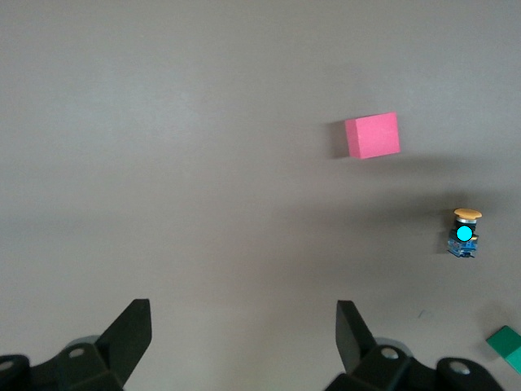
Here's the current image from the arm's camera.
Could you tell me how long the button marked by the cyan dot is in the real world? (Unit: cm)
About 8.0 centimetres.
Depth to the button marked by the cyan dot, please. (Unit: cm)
About 52.4 centimetres.
